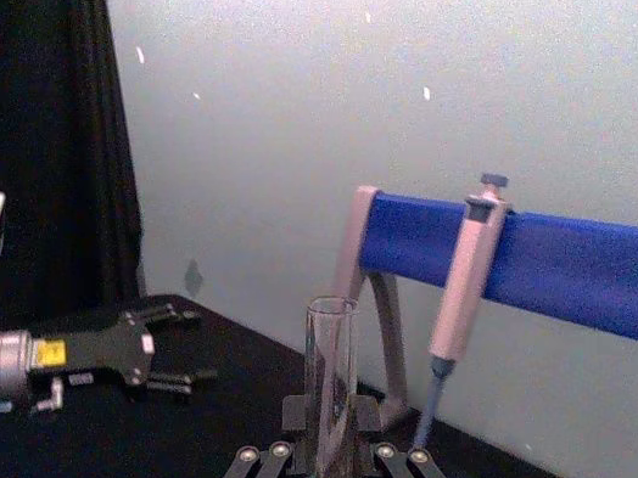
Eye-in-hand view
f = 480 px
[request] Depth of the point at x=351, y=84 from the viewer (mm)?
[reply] 579 mm
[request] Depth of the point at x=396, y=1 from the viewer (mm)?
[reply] 520 mm
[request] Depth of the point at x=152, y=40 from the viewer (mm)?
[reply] 874 mm
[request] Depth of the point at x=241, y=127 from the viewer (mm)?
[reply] 736 mm
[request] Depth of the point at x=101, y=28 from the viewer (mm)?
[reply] 954 mm
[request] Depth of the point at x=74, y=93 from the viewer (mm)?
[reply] 955 mm
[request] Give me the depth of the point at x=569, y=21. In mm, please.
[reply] 410 mm
